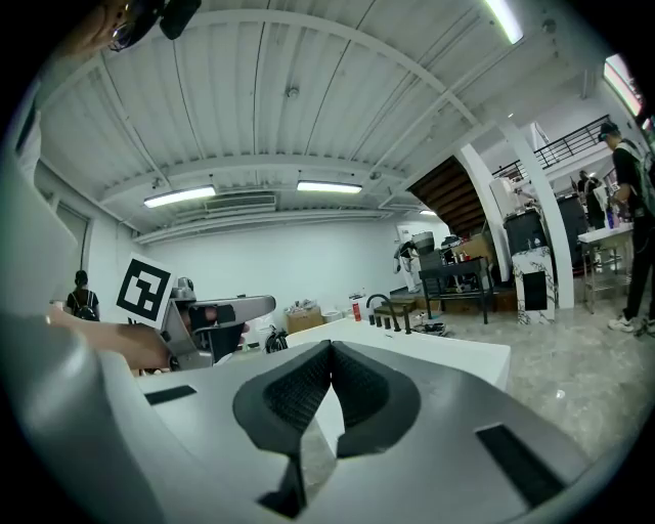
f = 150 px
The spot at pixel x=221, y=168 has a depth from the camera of 211 cm.
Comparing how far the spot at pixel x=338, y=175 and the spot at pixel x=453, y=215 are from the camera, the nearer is the spot at pixel x=338, y=175.
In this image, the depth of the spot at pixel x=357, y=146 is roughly 267 cm.
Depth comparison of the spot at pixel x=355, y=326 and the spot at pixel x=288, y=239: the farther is the spot at pixel x=288, y=239.
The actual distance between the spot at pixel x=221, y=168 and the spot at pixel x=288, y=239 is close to 252 cm.
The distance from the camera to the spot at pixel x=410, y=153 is 298 cm.
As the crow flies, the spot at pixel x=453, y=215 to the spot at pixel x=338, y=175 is 409 cm.
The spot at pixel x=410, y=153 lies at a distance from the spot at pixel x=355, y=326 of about 385 cm.
